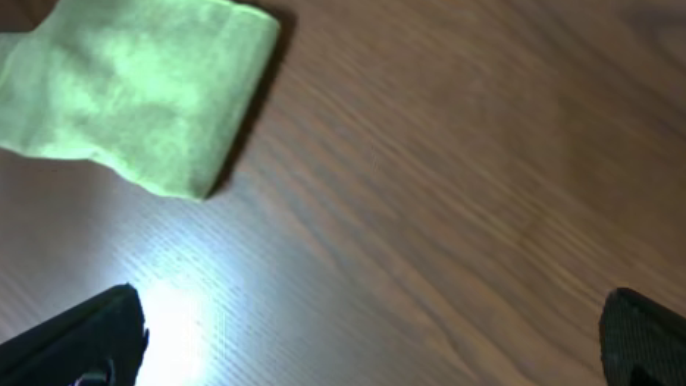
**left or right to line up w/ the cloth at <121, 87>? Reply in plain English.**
With respect to the fingers, the cloth at <121, 87> is located on the left.

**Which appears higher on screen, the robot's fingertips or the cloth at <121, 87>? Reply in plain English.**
The cloth at <121, 87> is higher in the frame.

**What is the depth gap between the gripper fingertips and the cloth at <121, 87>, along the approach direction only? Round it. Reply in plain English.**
Ignoring sideways offset, the cloth at <121, 87> is ahead of the fingertips along the gripper's axis by 22 cm.

